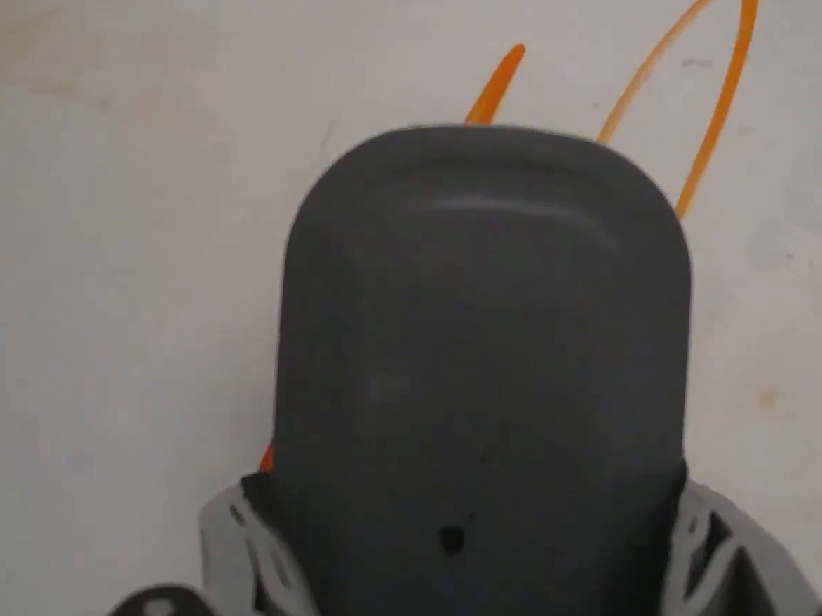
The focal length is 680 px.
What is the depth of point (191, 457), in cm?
13.1
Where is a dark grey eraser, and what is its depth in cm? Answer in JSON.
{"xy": [478, 344], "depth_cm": 8.9}
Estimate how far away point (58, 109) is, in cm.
12.4
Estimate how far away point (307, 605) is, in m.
0.084
